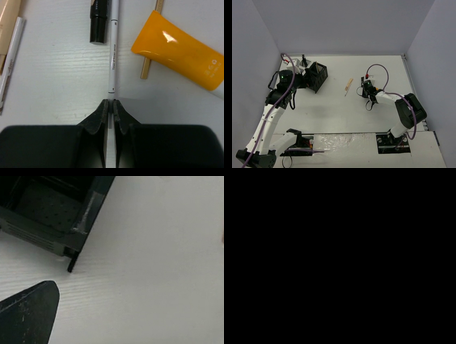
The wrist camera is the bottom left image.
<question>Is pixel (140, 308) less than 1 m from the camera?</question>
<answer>yes</answer>
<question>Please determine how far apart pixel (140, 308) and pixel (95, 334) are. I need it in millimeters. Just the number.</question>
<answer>67</answer>
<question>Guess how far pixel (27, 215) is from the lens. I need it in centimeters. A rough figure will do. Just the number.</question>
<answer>40</answer>
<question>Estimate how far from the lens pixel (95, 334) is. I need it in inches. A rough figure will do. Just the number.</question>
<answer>16</answer>
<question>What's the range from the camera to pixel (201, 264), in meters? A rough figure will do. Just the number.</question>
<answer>0.45</answer>
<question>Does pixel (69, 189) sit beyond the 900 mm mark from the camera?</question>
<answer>no</answer>
